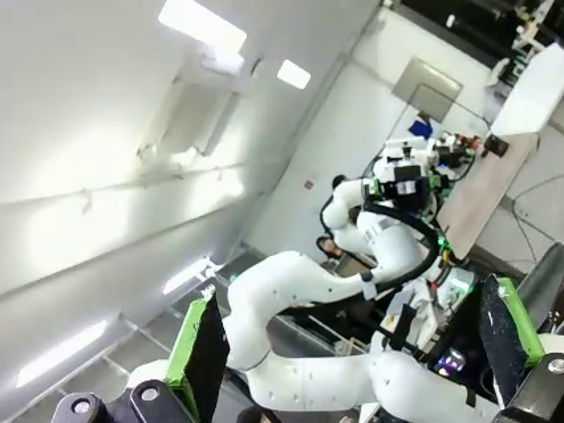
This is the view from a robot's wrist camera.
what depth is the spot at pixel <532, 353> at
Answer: Estimated at 10.1 cm.
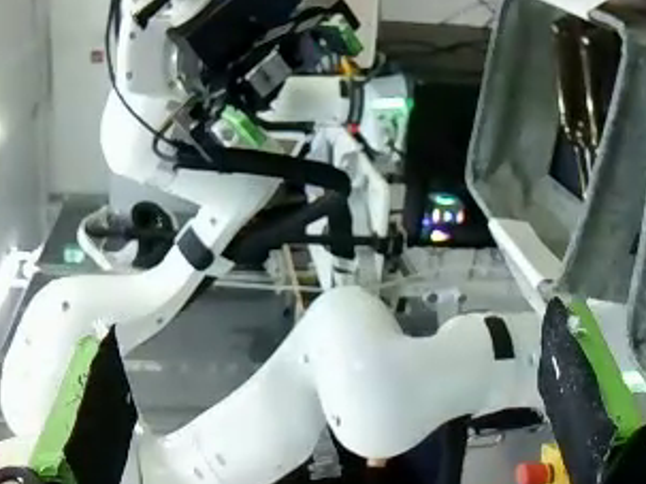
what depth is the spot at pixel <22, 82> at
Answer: Estimated at 495.5 cm.
